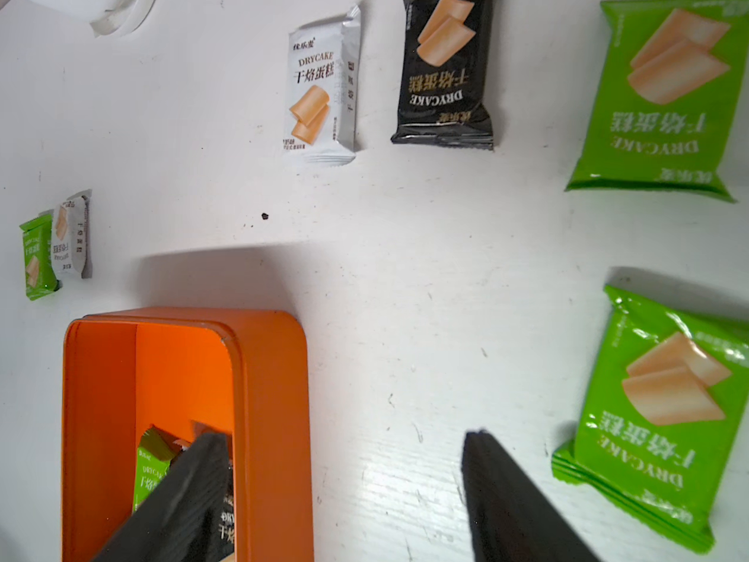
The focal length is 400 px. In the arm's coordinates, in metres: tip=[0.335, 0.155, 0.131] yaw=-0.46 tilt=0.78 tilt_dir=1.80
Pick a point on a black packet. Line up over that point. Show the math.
Black packet: at (443, 118)
Going straight down, the gripper lands at: (472, 360)
Gap right in the image ~ -0.006 m
Gap up in the image ~ 0.110 m
Image right, in the arm's axes = (cos(yaw), sin(yaw)) = (cos(-0.46), sin(-0.46)) = (0.896, -0.444)
Image up, in the arm's axes = (-sin(yaw), cos(yaw)) = (0.444, 0.896)
Move = gap right * image right + gap up * image up = -0.006 * (0.896, -0.444) + 0.110 * (0.444, 0.896) = (0.043, 0.101) m
Goal = tip + move = (0.335, 0.155) + (0.043, 0.101) = (0.378, 0.256) m
Distance to move = sqrt(0.043**2 + 0.101**2) = 0.110 m
Lined up before the move (within 0.02 m)? 0.110 >= 0.02, so no
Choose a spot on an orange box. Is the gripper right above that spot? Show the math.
Orange box: at (167, 368)
Going straight down, the gripper lands at: (472, 360)
Gap right in the image ~ -0.240 m
Gap up in the image ~ -0.034 m
Image right, in the arm's axes = (cos(yaw), sin(yaw)) = (cos(-0.46), sin(-0.46)) = (0.896, -0.444)
Image up, in the arm's axes = (-sin(yaw), cos(yaw)) = (0.444, 0.896)
Move = gap right * image right + gap up * image up = -0.240 * (0.896, -0.444) + (-0.034) * (0.444, 0.896) = (-0.230, 0.076) m
Goal = tip + move = (0.335, 0.155) + (-0.230, 0.076) = (0.105, 0.231) m
Distance to move = sqrt((-0.230)**2 + 0.076**2) = 0.242 m
Lined up (within 0.02 m)? 0.242 >= 0.02, so no
